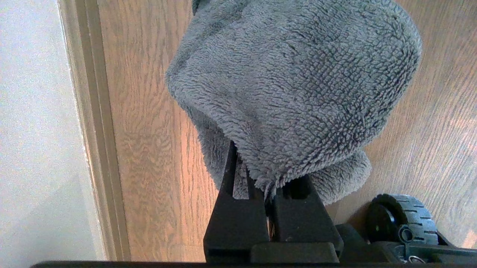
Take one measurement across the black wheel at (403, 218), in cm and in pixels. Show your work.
Actual size ≈ 12.6 cm
Opposite edges: (365, 217), (432, 220)
Apparent size = √((432 − 365)² + (220 − 217)²) = 67 px
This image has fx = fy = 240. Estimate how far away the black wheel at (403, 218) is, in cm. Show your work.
Depth = focal length × actual size / apparent size = 240 × 12.6 / 67 = 45.1 cm
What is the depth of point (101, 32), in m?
0.420
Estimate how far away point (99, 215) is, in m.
0.523
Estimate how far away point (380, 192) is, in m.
0.557
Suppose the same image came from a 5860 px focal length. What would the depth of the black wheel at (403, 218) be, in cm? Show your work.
Depth = focal length × actual size / apparent size = 5860 × 12.6 / 67 = 1102.0 cm
